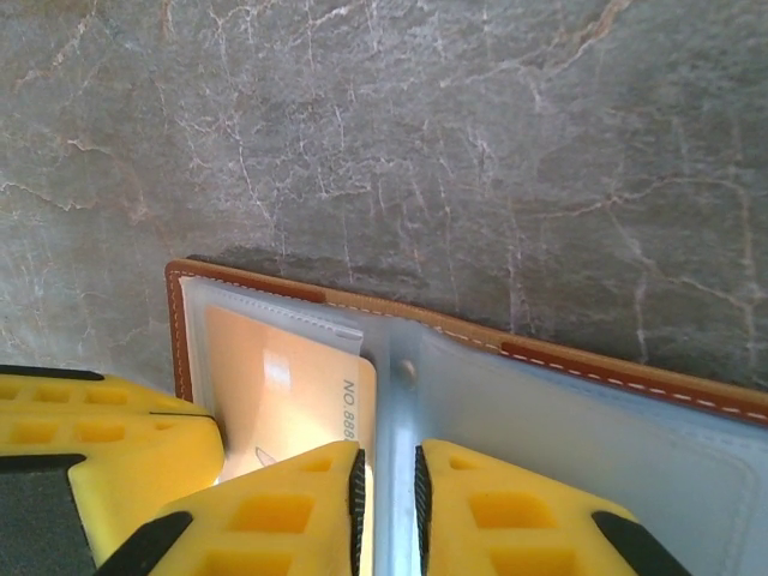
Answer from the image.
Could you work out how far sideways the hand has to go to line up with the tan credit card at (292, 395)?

left: 2.2 centimeters

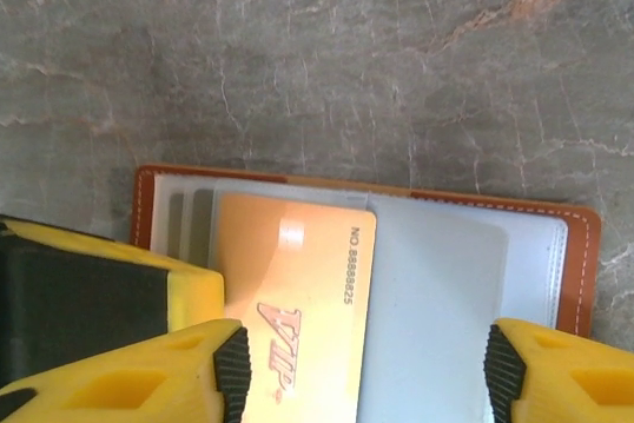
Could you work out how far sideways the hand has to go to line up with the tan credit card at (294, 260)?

left: 2.4 centimeters

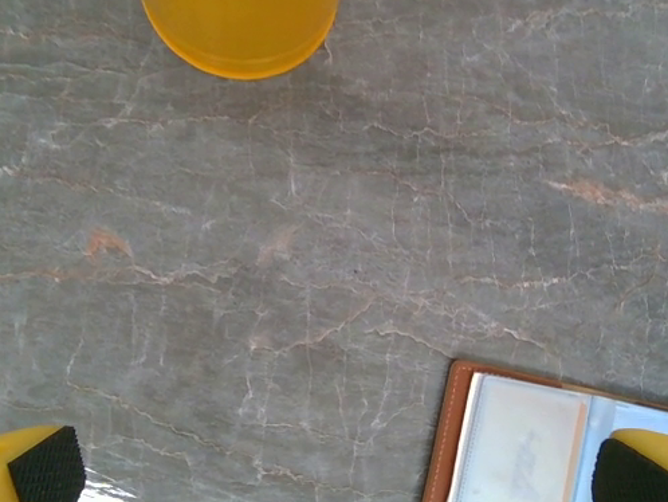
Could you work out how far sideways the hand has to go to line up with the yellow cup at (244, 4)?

left: 3.3 centimeters

